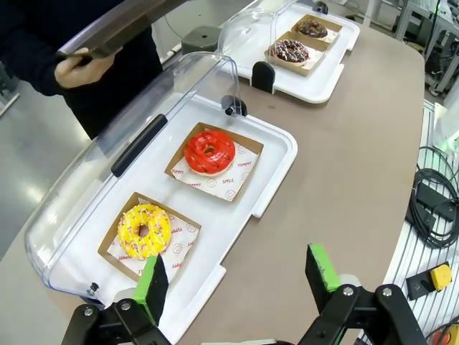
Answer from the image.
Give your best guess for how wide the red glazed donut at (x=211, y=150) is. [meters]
Approx. 0.092 m
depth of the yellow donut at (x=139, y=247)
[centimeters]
Approx. 39.2 cm
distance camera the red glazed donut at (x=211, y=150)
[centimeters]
Approx. 48.8 cm
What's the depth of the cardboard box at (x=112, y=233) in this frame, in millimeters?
Approx. 417 mm
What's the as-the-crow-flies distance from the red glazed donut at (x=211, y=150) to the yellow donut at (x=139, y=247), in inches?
Approx. 8.6 in
